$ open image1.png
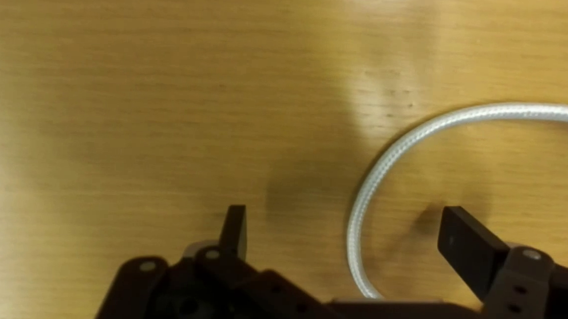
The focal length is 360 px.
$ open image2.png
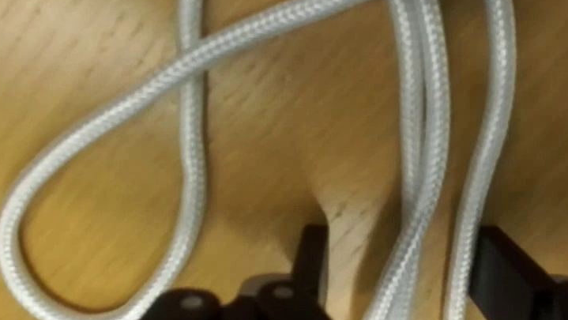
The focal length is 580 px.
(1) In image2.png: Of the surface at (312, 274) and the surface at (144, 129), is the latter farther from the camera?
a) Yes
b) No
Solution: a
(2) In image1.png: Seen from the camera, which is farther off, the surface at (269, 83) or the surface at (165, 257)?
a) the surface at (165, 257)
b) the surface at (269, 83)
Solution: a
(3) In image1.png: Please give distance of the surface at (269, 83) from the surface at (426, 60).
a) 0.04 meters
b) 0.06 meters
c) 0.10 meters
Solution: b
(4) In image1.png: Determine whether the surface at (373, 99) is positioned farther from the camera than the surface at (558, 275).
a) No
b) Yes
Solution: b
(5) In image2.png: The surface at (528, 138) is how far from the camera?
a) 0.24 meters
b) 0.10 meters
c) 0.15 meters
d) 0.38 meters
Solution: c
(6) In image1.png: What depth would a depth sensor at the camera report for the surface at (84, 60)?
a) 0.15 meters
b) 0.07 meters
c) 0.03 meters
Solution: a
